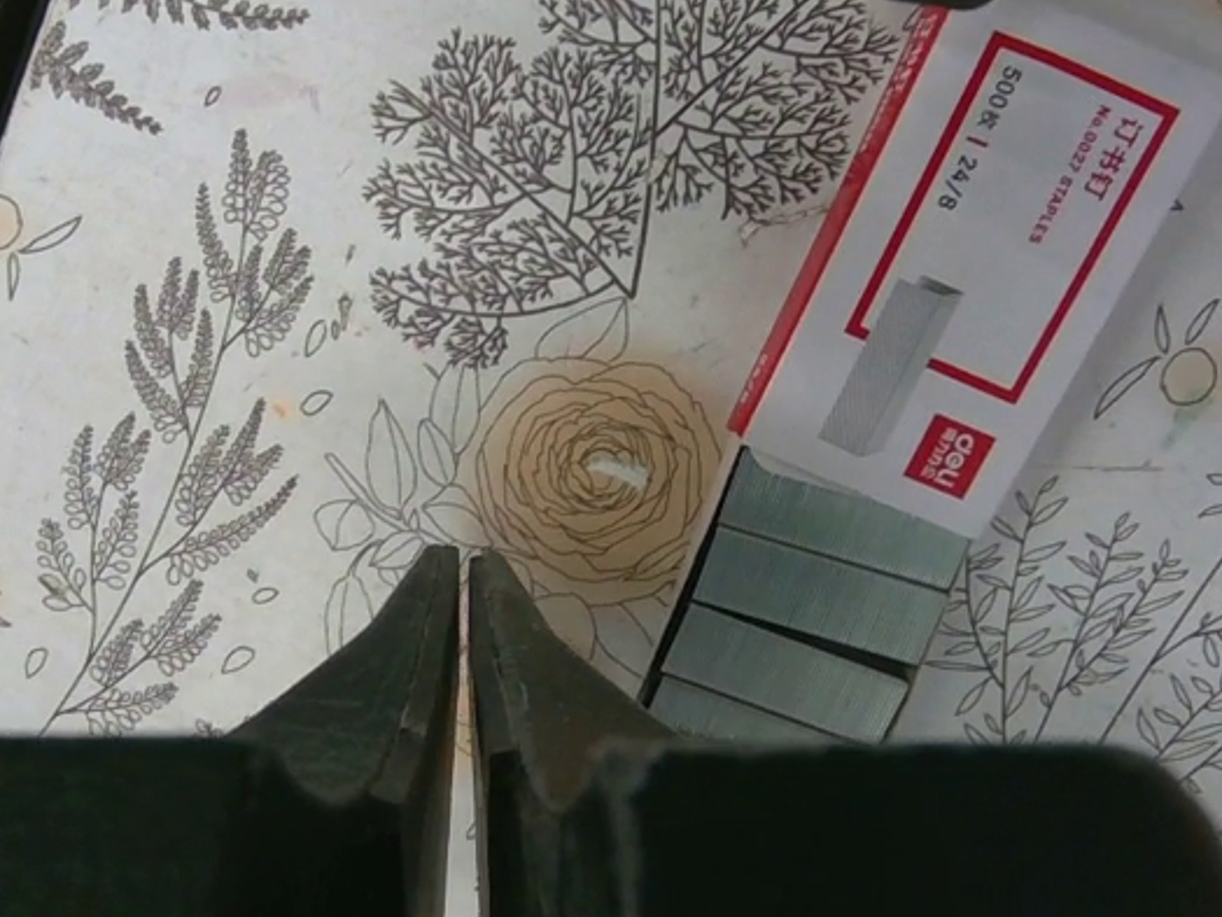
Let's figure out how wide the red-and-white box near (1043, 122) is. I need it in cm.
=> 4.0 cm.
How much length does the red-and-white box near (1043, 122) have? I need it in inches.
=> 2.6 in.
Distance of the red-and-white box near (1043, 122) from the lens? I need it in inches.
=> 5.2 in.
